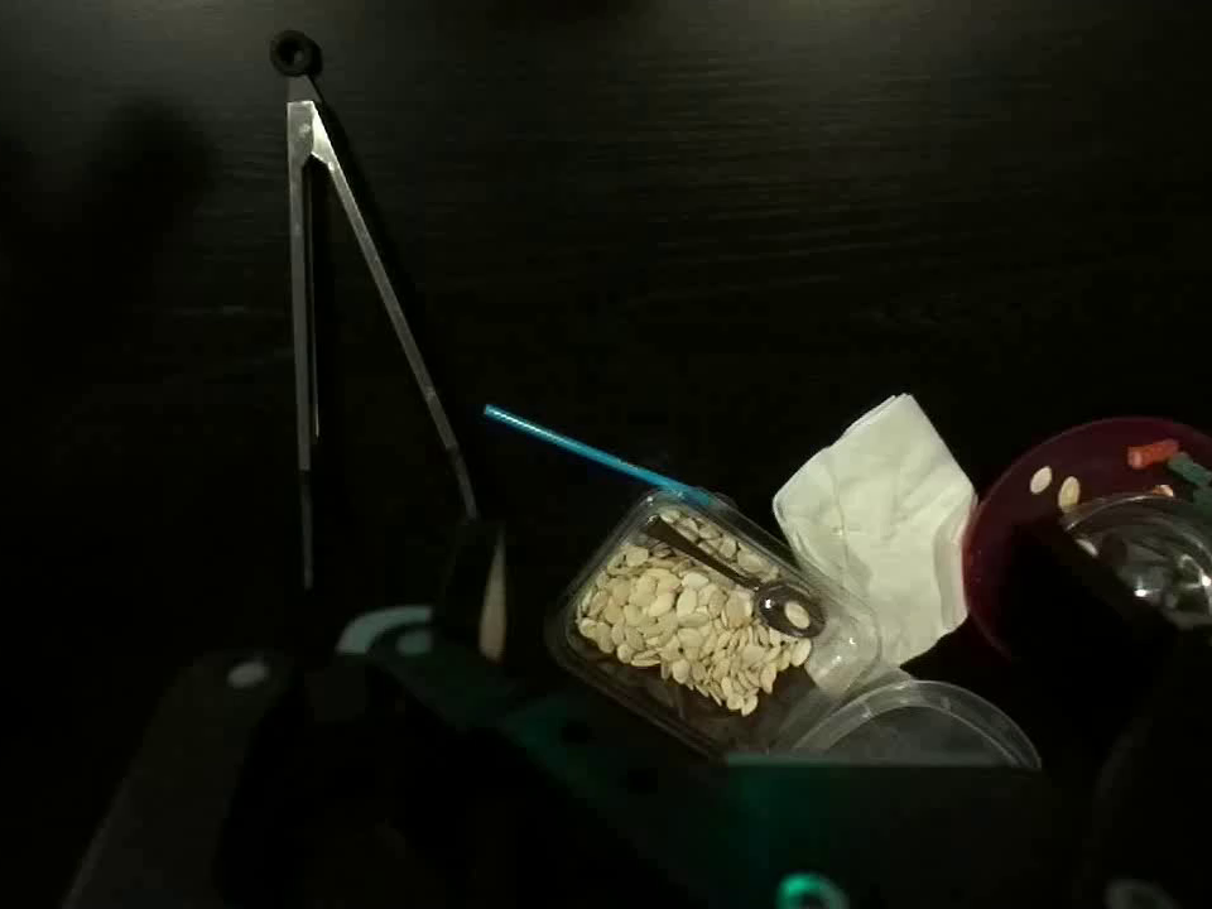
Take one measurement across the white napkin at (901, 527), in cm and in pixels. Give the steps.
Physical span ~ 10.6 cm
Edges: (834, 580), (965, 477)
Apparent span = sqrt((965 - 834)**2 + (580 - 477)**2) = 167 px
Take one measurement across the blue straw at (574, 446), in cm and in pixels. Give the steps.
Physical span ~ 15.7 cm
Edges: (484, 410), (711, 501)
Apparent span = sqrt((711 - 484)**2 + (501 - 410)**2) = 245 px
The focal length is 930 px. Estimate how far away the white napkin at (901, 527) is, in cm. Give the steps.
Depth = focal length * physical span / apparent span = 930 * 10.6 / 167 = 59.0 cm
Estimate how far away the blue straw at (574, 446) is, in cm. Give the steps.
Depth = focal length * physical span / apparent span = 930 * 15.7 / 245 = 59.6 cm
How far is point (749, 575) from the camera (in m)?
0.601
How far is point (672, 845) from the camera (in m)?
0.075
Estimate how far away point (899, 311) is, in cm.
56.4
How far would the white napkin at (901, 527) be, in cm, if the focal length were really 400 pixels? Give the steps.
Depth = focal length * physical span / apparent span = 400 * 10.6 / 167 = 25.4 cm
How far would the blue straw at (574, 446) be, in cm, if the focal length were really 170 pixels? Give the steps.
Depth = focal length * physical span / apparent span = 170 * 15.7 / 245 = 10.9 cm
